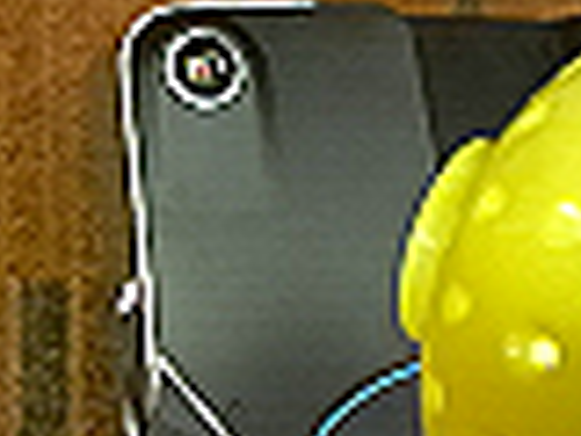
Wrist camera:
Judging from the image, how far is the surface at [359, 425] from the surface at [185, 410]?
Somewhere around 11.9 cm.
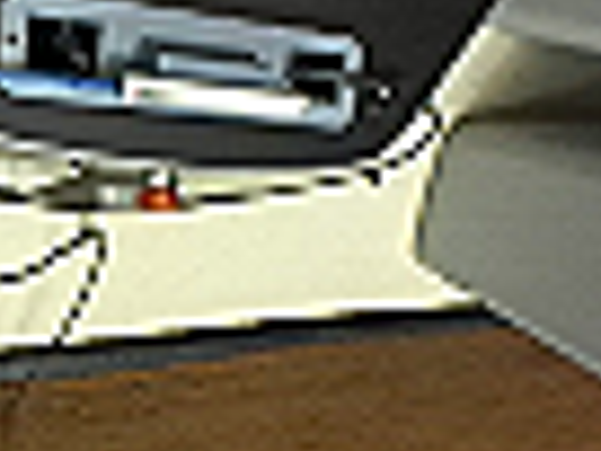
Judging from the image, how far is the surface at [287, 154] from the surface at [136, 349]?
Somewhere around 49.4 cm.
